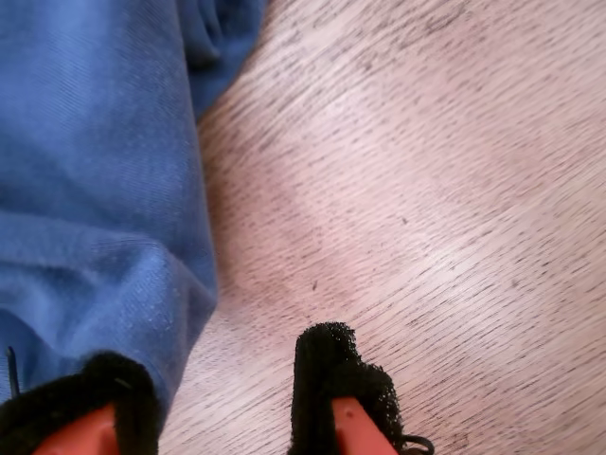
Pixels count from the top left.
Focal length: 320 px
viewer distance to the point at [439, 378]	12.5 cm
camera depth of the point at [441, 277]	12.5 cm
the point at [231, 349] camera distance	13.6 cm
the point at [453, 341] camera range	12.5 cm
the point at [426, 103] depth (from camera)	12.5 cm
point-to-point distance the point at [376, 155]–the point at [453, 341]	7.8 cm
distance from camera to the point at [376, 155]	12.8 cm
